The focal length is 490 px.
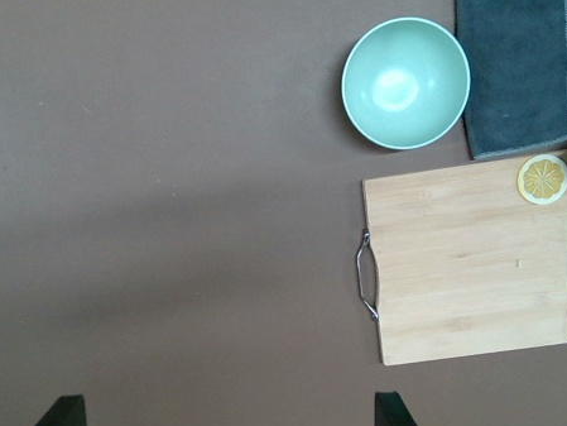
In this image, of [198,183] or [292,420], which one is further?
[292,420]

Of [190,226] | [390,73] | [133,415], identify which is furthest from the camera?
[133,415]

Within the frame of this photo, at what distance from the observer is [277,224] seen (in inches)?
23.27

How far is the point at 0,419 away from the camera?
63.0 cm

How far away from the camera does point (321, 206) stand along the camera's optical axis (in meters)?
0.588

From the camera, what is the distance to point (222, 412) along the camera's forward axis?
24.93 inches

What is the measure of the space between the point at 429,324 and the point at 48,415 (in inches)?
21.32

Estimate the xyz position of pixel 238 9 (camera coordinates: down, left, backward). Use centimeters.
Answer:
(-22.7, 5.1, -54.8)

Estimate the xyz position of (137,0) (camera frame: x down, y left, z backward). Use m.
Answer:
(-0.238, 0.165, -0.545)

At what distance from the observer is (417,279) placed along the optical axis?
596mm

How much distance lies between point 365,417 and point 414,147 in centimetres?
35.5

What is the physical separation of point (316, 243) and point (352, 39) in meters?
0.238

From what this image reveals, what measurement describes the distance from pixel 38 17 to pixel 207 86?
0.207 m

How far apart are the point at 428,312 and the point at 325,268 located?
138mm

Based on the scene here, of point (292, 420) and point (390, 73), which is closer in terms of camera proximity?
point (390, 73)

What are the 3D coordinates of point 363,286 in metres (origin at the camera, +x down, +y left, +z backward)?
(0.090, -0.097, -0.603)

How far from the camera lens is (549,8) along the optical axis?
0.552m

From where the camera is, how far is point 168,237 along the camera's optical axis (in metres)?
0.592

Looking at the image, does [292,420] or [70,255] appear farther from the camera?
[292,420]

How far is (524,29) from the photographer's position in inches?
21.85

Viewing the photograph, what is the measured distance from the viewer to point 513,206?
1.909ft

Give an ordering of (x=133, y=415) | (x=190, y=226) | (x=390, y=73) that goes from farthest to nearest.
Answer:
1. (x=133, y=415)
2. (x=190, y=226)
3. (x=390, y=73)

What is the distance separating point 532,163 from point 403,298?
8.47 inches
